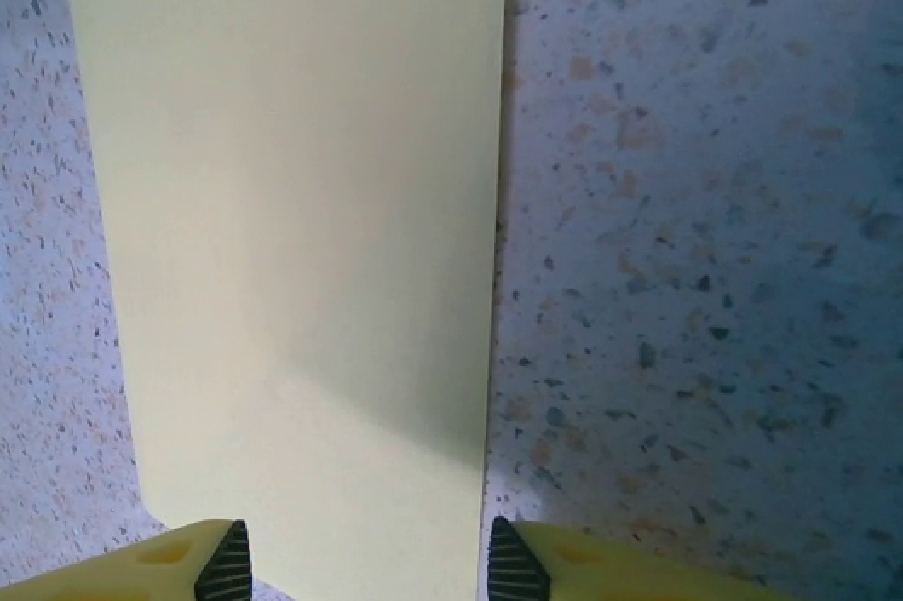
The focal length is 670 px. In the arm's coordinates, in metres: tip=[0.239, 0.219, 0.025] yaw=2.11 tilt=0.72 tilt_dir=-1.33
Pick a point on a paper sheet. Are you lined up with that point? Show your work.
Paper sheet: pixel (292, 46)
Going straight down, the gripper lands at: (449, 493)
Error right in the image ≈ -0.030 m
Error up in the image ≈ 0.070 m
Image right, in the arm's axes = (cos(yaw), sin(yaw)) = (cos(2.11), sin(2.11)) = (-0.513, 0.858)
Image up, in the arm's axes = (-sin(yaw), cos(yaw)) = (-0.858, -0.513)
Move = error right * image right + error up * image up = -0.030 * (-0.513, 0.858) + 0.070 * (-0.858, -0.513) = (-0.045, -0.062) m
New position = tip + move = (0.239, 0.219) + (-0.045, -0.062) = (0.194, 0.157) m
Length of the move = sqrt((-0.045)^2 + (-0.062)^2) = 0.077 m
Lined up (within 0.02 m)? 0.077 >= 0.02, so no
